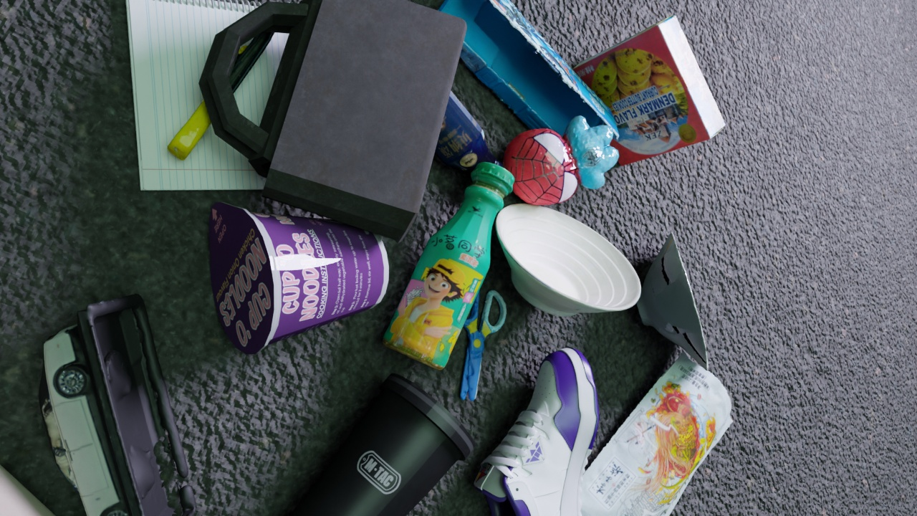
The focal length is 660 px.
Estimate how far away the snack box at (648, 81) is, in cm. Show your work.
Edges: (627, 39), (679, 148)
Physical size across the view ≈ 14.7 cm
Apparent size = √((679 − 627)² + (148 − 39)²) = 121 px
Depth = focal length × physical size / apparent size = 660 × 14.7 / 121 = 80.2 cm
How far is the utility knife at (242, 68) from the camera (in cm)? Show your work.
Edges: (266, 33), (176, 158)
Physical size across the view ≈ 13.7 cm
Apparent size = √((266 − 176)² + (158 − 33)²) = 154 px
Depth = focal length × physical size / apparent size = 660 × 13.7 / 154 = 58.7 cm
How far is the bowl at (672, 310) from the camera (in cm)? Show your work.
Edges: (670, 234), (707, 370)
Physical size across the view ≈ 17.7 cm
Apparent size = √((707 − 670)² + (370 − 234)²) = 141 px
Depth = focal length × physical size / apparent size = 660 × 17.7 / 141 = 82.9 cm
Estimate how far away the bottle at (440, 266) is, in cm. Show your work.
Edges: (500, 165), (411, 357)
Physical size across the view ≈ 21.2 cm
Apparent size = √((500 − 411)² + (357 − 165)²) = 212 px
Depth = focal length × physical size / apparent size = 660 × 21.2 / 212 = 66.0 cm
